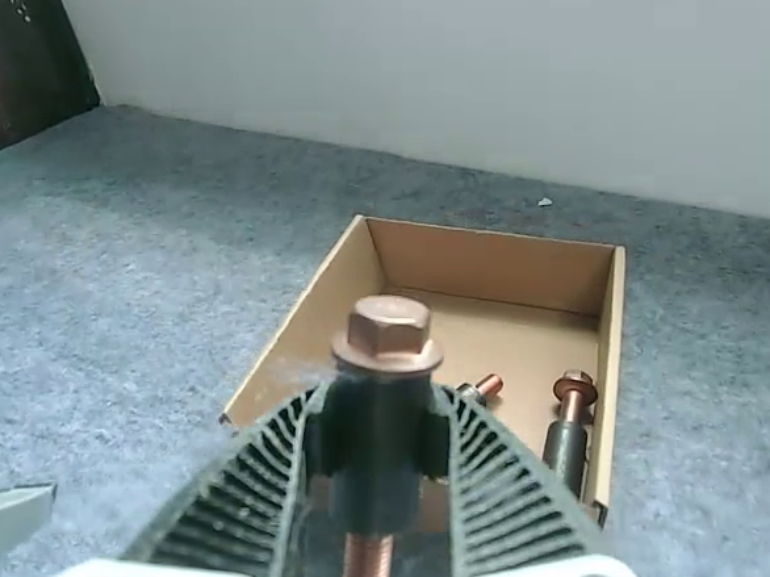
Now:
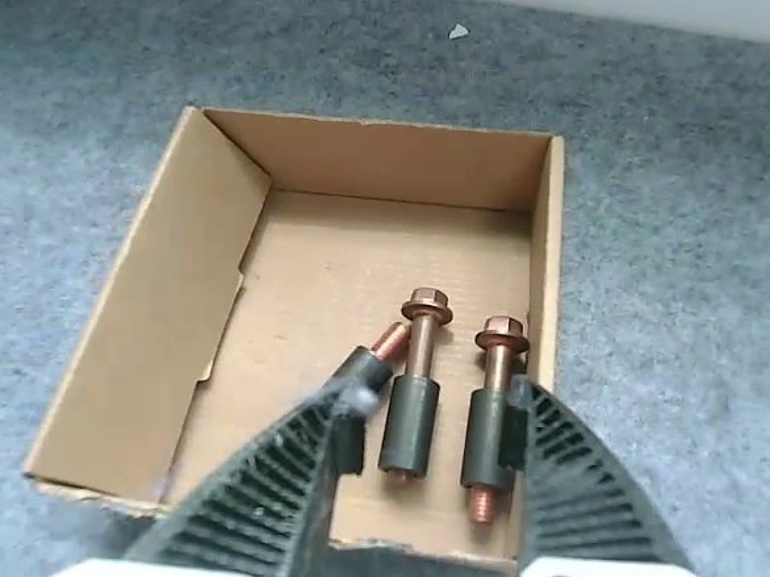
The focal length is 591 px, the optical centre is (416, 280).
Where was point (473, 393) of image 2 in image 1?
[550, 426]
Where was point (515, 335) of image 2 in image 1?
[586, 382]
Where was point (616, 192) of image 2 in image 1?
[669, 308]
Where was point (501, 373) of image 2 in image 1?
[574, 411]
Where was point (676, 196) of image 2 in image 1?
[718, 314]
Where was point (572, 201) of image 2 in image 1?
[633, 312]
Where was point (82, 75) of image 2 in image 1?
[266, 212]
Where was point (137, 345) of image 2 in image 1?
[301, 355]
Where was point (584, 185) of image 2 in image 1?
[642, 303]
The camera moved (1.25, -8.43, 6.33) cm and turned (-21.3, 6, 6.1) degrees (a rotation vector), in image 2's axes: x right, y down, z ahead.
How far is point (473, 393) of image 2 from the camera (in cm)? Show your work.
In image 1: (550, 426)
Lens distortion: small
With the camera's turn undone = (550, 426) rotated by (21.3, -6, -6.1) degrees = (487, 191)
Parallax in y = 191 - 393 = -202 px
Pixels from centre = 191 - 280 = -89 px
Depth = (focal length · move down - pixels from centre · move ahead) / parallax = (591 · (-8.43) - (-89) · 6.33) / (-202) = (-4982.13 - (-563.37)) / (-202) = -4418.76 / (-202) = 21.9 cm
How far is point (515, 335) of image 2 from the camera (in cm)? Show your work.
In image 1: (586, 382)
Lens distortion: small
With the camera's turn undone = (586, 382) rotated by (21.3, -6, -6.1) degrees = (520, 145)
Parallax in y = 145 - 335 = -190 px
Pixels from centre = 145 - 280 = -135 px
Depth = (focal length · move down - pixels from centre · move ahead) / parallax = (591 · (-8.43) - (-135) · 6.33) / (-190) = (-4982.13 - (-854.55)) / (-190) = -4127.58 / (-190) = 21.7 cm
